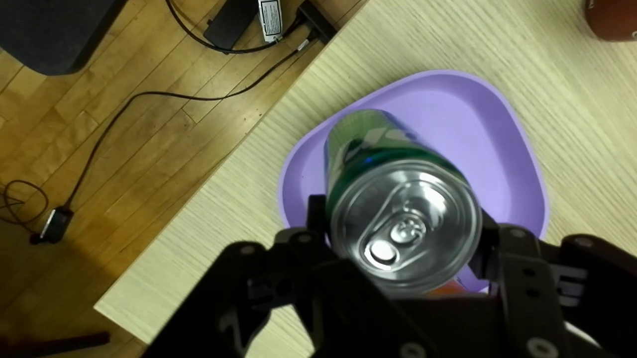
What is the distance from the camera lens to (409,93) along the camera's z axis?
0.896 feet

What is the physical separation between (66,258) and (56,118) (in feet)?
1.438

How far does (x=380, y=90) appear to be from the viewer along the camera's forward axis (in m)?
0.258

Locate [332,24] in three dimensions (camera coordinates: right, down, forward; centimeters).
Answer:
(2.8, -39.1, 91.7)

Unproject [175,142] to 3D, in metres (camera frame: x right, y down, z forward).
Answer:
(-0.407, -0.103, 1.022)

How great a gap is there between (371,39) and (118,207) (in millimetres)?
1052

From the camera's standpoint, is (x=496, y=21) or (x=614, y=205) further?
(x=614, y=205)

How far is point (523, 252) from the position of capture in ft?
0.373

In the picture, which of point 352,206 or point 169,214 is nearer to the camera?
point 352,206

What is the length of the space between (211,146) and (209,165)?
2.25 inches

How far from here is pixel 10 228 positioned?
1.097 m

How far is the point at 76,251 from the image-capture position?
1125 mm

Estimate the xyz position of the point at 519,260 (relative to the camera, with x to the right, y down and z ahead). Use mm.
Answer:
(55, 23, 102)

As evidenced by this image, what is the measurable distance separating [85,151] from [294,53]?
2.126 ft

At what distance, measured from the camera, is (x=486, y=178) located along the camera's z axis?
29.5 centimetres

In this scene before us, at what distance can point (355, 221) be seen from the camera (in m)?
0.129

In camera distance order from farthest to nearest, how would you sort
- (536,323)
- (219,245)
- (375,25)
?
1. (219,245)
2. (375,25)
3. (536,323)

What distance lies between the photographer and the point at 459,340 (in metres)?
0.083

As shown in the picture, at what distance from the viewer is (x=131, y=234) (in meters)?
1.110

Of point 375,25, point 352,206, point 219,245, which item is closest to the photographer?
point 352,206

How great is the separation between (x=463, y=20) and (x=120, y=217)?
111.1 cm

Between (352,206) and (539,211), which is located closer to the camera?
(352,206)

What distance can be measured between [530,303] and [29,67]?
11.80 inches
